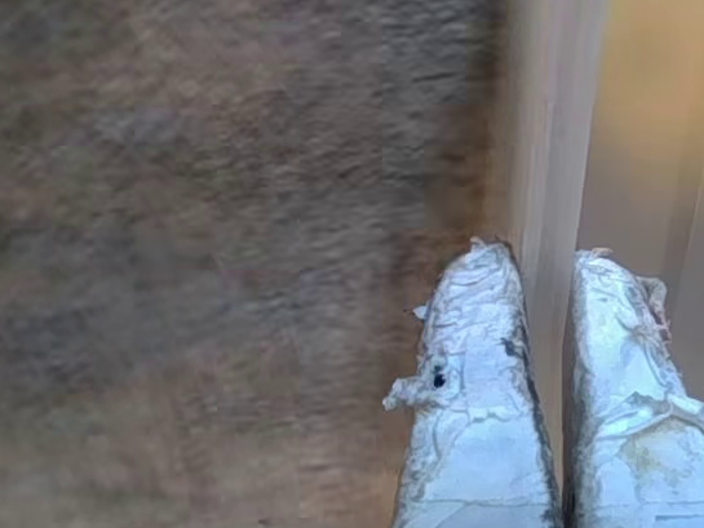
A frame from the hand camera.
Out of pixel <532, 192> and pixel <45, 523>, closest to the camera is pixel <532, 192>.
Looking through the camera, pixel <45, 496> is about 28.2 cm away.
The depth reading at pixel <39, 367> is 25.2 cm.
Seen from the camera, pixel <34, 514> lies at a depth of 28.6 cm.
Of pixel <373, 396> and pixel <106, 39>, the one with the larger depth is pixel <373, 396>.
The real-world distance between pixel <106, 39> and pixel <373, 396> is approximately 12.7 cm.
